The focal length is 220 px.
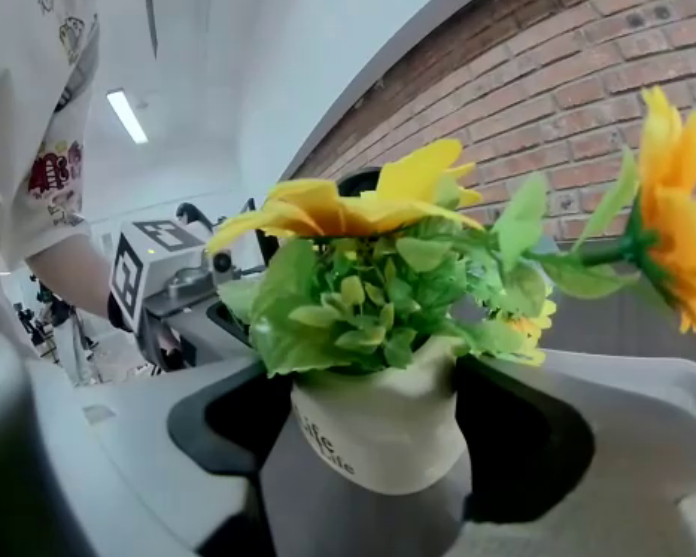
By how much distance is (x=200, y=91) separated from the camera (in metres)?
1.933

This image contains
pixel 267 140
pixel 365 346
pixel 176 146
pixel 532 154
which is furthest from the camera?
pixel 176 146

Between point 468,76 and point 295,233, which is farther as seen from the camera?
point 468,76

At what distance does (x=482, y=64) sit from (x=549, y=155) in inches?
11.80

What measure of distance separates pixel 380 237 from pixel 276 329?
47 millimetres

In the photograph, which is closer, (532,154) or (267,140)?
(532,154)

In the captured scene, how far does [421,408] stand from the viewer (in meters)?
0.073

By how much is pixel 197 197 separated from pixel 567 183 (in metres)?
4.105

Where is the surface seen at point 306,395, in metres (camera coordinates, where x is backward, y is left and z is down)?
(-0.083, 0.016, 0.044)

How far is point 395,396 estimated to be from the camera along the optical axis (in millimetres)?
72

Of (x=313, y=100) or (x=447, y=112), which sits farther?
(x=313, y=100)

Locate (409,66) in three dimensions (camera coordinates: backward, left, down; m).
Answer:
(-0.531, -0.187, -0.692)

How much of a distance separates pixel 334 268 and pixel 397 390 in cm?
4.6

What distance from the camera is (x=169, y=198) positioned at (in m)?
2.898

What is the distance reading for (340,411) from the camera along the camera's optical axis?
0.076 metres

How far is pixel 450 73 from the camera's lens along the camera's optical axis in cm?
44.2

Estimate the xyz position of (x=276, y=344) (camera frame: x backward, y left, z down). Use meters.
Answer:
(-0.075, 0.024, 0.022)

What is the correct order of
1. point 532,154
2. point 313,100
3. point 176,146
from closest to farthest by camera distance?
point 532,154, point 313,100, point 176,146

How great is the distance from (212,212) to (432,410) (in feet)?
13.112

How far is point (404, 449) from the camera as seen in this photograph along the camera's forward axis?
0.240ft

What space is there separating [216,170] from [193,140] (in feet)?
2.035

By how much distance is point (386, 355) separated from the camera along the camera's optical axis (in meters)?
0.073

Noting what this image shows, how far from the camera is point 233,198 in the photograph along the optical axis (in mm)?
3359
